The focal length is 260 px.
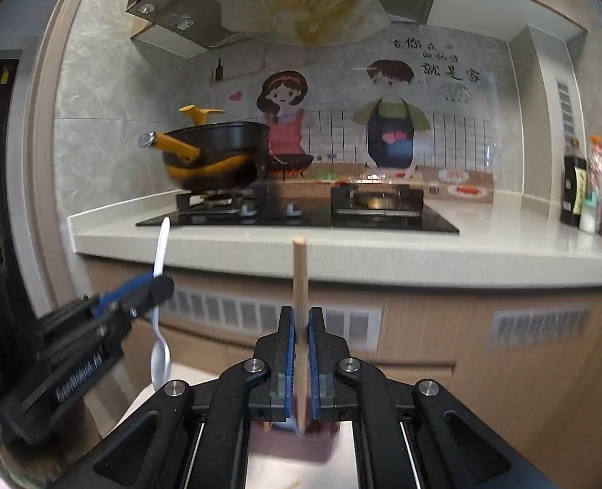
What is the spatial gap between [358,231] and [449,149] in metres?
0.630

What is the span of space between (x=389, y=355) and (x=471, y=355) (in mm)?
154

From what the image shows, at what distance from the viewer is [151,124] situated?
0.783 meters

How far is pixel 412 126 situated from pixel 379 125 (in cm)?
11.3

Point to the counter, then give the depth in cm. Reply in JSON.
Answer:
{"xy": [344, 256], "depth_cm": 33.4}

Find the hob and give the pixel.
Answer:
(302,214)

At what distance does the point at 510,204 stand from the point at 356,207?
0.660 m

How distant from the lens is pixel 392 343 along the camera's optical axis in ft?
1.238

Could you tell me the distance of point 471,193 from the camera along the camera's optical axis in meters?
0.747

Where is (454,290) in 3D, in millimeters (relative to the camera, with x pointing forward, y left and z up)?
(329, -225, -68)

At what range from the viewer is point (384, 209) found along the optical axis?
0.526 metres

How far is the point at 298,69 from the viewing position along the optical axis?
79.6 cm

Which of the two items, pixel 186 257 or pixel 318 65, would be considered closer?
pixel 186 257

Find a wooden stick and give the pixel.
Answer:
[300,290]

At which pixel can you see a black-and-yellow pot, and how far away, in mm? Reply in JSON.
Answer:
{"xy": [218, 155], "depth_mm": 557}

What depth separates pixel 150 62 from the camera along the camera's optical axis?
683 millimetres

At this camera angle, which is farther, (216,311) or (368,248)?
(216,311)

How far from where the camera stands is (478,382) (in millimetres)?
353

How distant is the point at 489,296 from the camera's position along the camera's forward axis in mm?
314

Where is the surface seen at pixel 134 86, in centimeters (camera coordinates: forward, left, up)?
(65.3, 59.4, 56.8)

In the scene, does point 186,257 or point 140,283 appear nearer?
point 140,283
